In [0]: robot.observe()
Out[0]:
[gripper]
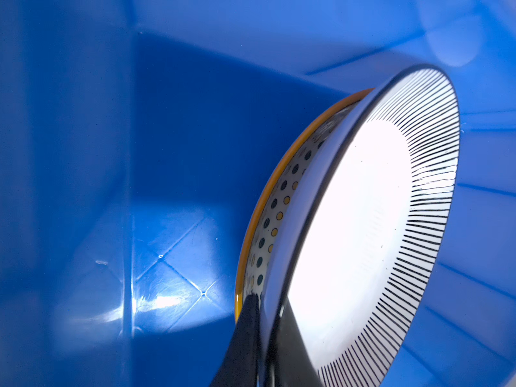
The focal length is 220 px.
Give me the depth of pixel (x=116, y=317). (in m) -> 0.124
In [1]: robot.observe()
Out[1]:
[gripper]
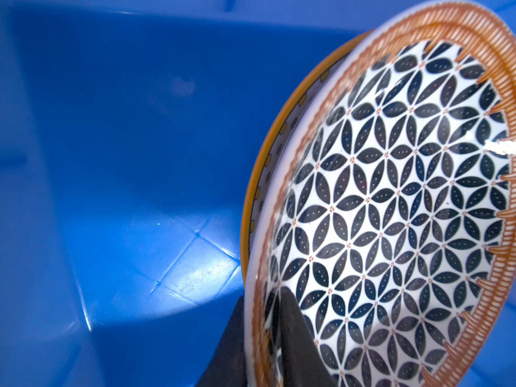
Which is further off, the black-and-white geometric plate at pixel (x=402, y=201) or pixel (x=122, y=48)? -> black-and-white geometric plate at pixel (x=402, y=201)
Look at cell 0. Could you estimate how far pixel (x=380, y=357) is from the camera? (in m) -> 0.181
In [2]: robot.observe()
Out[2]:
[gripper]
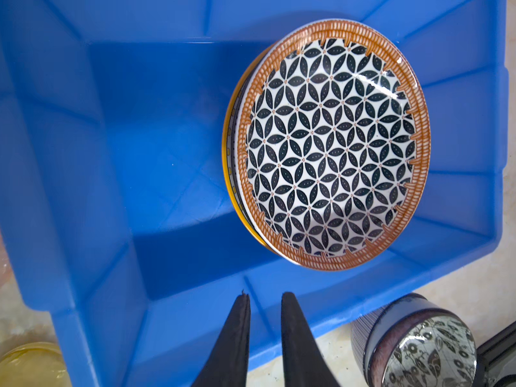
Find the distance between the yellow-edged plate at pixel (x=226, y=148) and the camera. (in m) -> 0.176
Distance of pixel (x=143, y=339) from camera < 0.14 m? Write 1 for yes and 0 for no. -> 0
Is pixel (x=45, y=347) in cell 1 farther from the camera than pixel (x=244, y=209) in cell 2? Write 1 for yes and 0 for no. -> 0
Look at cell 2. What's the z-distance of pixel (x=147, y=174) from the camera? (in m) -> 0.195
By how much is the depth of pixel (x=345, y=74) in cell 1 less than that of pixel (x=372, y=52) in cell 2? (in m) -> 0.124
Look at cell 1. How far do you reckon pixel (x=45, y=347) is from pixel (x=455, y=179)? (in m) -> 0.250
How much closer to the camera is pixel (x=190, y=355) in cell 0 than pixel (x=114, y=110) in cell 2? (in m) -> 0.033
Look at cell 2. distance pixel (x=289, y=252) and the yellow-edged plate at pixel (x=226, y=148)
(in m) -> 0.098
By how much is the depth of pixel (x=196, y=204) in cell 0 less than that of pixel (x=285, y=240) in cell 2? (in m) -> 0.066
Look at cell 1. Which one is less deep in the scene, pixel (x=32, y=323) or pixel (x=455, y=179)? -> pixel (x=32, y=323)
